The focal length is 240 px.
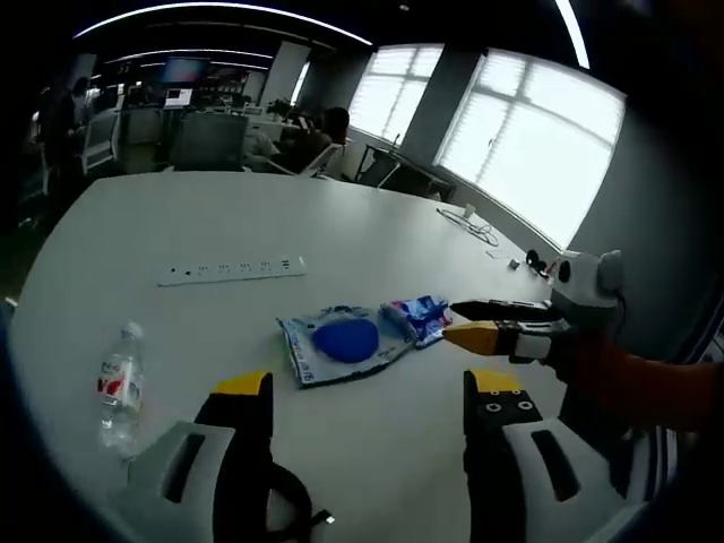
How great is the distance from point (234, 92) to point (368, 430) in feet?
20.790

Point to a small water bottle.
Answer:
(119, 385)

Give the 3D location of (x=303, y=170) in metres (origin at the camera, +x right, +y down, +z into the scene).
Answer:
(-0.488, -0.748, 1.631)

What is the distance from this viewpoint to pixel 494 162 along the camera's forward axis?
205.7cm

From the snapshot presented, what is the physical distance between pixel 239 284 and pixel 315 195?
21.40 inches

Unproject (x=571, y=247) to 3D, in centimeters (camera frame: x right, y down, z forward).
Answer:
(175.2, -19.9, 150.0)

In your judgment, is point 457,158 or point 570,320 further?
point 457,158

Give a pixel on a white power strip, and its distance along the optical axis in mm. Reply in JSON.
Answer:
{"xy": [232, 269], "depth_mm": 395}

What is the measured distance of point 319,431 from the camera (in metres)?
0.238

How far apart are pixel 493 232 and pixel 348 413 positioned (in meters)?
1.649

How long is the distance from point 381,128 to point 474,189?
76.76 inches

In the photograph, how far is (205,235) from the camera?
0.434 m

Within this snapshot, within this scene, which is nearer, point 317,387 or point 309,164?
point 317,387

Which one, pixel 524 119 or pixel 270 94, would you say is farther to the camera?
pixel 270 94

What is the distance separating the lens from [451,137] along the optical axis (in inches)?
94.38

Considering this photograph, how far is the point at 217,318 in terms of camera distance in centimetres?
30.5

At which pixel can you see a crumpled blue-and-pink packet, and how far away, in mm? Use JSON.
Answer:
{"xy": [416, 317], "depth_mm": 436}

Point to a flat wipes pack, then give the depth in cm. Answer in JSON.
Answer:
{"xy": [339, 339], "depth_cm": 35.6}

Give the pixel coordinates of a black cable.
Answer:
(289, 505)

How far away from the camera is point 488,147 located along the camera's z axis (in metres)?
2.078

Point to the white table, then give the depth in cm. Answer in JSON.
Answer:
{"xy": [339, 215], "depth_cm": 75.8}

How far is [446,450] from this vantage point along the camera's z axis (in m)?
0.258

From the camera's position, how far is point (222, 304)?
32.7 centimetres
